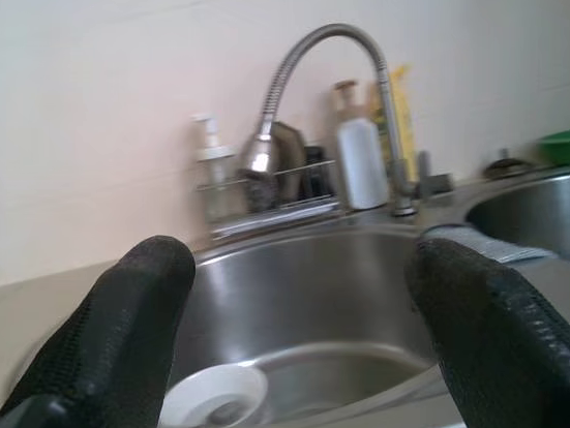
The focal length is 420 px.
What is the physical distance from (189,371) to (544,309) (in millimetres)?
485

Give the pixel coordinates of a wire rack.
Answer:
(271, 194)

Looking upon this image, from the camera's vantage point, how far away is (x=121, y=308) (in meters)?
0.07

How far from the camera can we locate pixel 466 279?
0.259ft

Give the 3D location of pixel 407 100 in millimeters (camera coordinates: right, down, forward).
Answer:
(186, -173, 647)

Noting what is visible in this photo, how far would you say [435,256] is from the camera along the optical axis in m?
0.09

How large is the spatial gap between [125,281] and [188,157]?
22.38 inches

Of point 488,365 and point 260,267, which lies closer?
point 488,365

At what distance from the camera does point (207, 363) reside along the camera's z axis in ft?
1.68

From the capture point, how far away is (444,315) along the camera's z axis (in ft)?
0.28

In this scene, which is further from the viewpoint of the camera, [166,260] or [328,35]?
[328,35]

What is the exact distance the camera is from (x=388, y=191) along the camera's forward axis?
0.60 metres

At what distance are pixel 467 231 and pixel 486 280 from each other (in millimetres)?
409

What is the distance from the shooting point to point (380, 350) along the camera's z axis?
0.54 m

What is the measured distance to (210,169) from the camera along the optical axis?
588 mm

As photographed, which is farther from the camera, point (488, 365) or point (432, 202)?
point (432, 202)

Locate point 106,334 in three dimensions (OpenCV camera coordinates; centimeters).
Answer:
(-2.7, 1.8, 6.2)

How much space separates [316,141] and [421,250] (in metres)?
0.56
